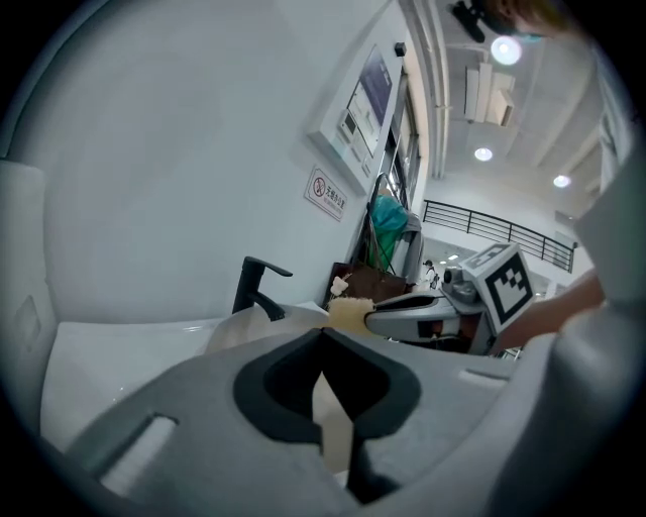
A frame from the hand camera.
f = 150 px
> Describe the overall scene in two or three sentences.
A wide fisheye view looks past a grey gripper with black parts toward a white wall and a black faucet. Another gripper-like device carrying a black-and-white marker cube is on the right, with a person's arm behind it. In the background there are bags, a black railing and round ceiling lights.
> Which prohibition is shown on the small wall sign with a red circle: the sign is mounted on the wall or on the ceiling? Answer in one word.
Wall
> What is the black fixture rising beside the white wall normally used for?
dispensing water
> Tell me: the point at (344, 281) or the point at (462, 249), which is nearer the camera? Reply in plain English.
Comparing the point at (344, 281) and the point at (462, 249), the smaller distance from the camera belongs to the point at (344, 281).
> Which is the more distant of the sponge at (349, 316) and the point at (202, 326)? Reply in plain English.
Comparing how far the sponge at (349, 316) and the point at (202, 326) are from the camera, the farther is the point at (202, 326).
